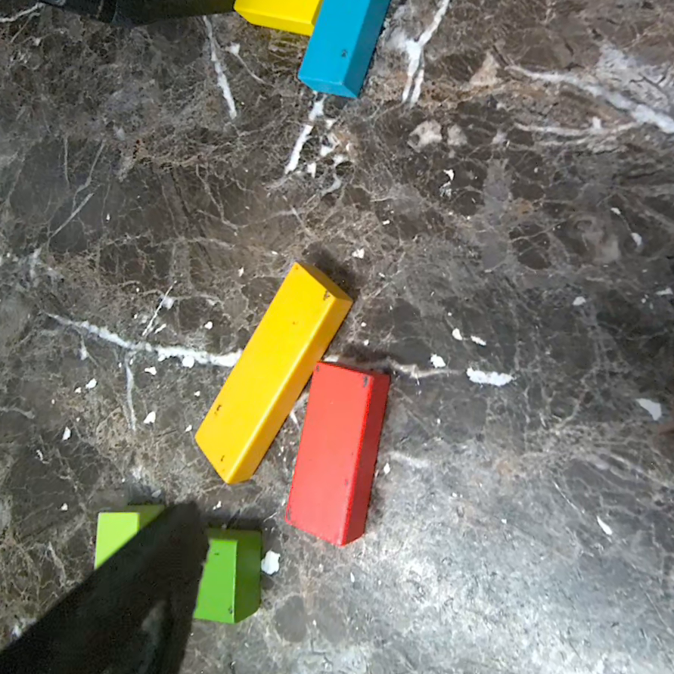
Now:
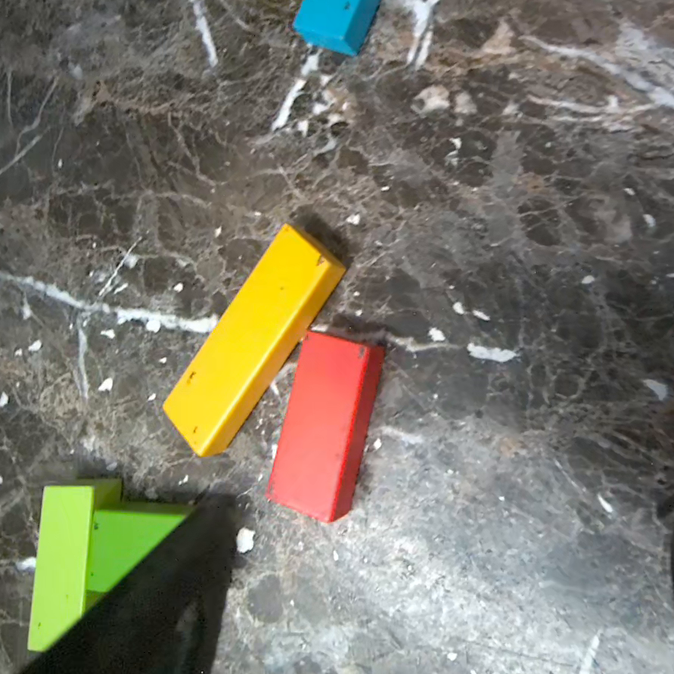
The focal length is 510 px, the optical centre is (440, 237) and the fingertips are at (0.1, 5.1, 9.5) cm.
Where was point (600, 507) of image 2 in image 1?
[599, 529]
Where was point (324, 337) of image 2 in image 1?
[333, 367]
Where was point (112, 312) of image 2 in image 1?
[153, 350]
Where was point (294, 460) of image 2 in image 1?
[309, 485]
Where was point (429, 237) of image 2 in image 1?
[427, 267]
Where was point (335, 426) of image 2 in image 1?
[345, 452]
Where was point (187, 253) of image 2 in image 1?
[215, 293]
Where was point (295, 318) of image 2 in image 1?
[307, 350]
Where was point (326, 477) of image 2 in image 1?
[338, 502]
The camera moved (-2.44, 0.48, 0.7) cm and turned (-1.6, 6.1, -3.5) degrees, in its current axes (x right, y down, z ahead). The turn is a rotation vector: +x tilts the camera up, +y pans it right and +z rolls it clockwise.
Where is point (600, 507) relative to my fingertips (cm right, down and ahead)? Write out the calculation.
Same point in image 1: (599, 529)
Lens distortion: small
Without the rotation = (599, 529) rotated by (1.6, -6.1, 3.5) degrees = (522, 511)
Parallax in x = 522 - 600 = -78 px
Pixels from centre = 522 - 440 = 82 px
Depth = (focal length × move right - pixels from centre × move ahead) / parallax = (510 × (-2.44) - 82 × 0.7) / (-78) = (-1244.4 - 57.4) / (-78) = -1301.8 / (-78) = 16.7 cm
Right of the camera ≈ 5.2 cm
Down from the camera ≈ 8.2 cm
From the fingertips = (right, down, depth) - fingertips = (5.2, 8.2, 16.7) - (0.1, 5.1, 9.5) = (5.1, 3.1, 7.2) cm
Between the fingers? no
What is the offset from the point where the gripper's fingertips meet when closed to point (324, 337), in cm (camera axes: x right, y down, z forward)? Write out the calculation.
Same point in image 1: (333, 367)
Lens distortion: small
Without the rotation = (333, 367) rotated by (1.6, -6.1, 3.5) degrees = (268, 347)
Parallax in x = 268 - 324 = -56 px
Pixels from centre = 268 - 440 = -172 px
Depth = (focal length × move right - pixels from centre × move ahead) / parallax = (510 × (-2.44) - (-172) × 0.7) / (-56) = (-1244.4 - (-120.4)) / (-56) = -1124 / (-56) = 20.1 cm
Right of the camera ≈ -4.5 cm
Down from the camera ≈ 3.6 cm
From the fingertips = (right, down, depth) - fingertips = (-4.5, 3.6, 20.1) - (0.1, 5.1, 9.5) = (-4.6, -1.5, 10.6) cm
Between the fingers? no
